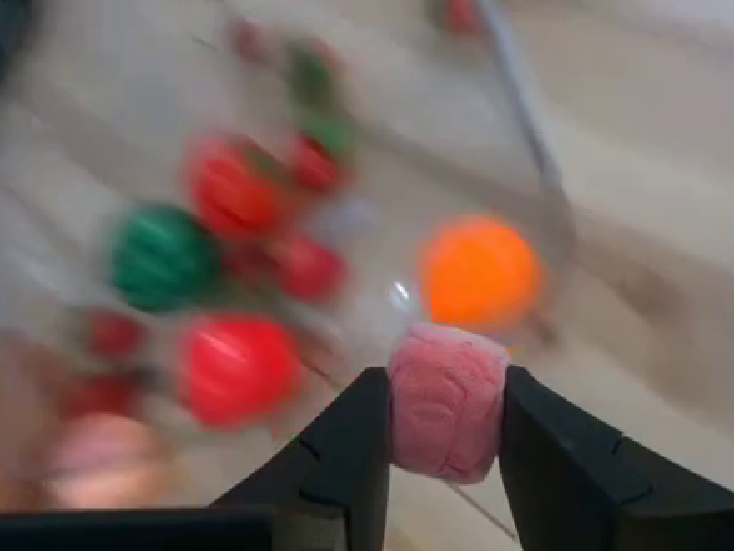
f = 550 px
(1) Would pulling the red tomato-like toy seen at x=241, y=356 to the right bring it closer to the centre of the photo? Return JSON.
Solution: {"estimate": "yes"}
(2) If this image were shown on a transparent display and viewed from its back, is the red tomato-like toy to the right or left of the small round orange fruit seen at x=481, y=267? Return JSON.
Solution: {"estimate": "right"}
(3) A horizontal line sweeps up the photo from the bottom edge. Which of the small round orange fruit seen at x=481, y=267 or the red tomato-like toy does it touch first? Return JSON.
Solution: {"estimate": "the red tomato-like toy"}
